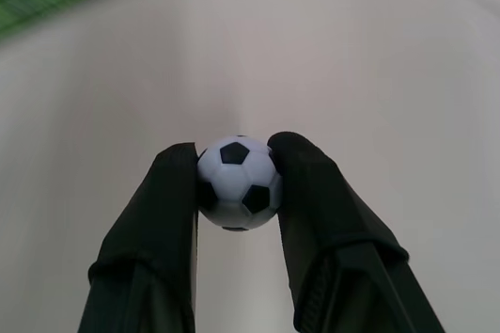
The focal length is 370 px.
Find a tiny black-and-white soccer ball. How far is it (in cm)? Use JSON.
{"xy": [236, 182], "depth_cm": 8.0}
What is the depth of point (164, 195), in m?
0.069
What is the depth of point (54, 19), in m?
0.187
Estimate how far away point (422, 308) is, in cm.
5.5
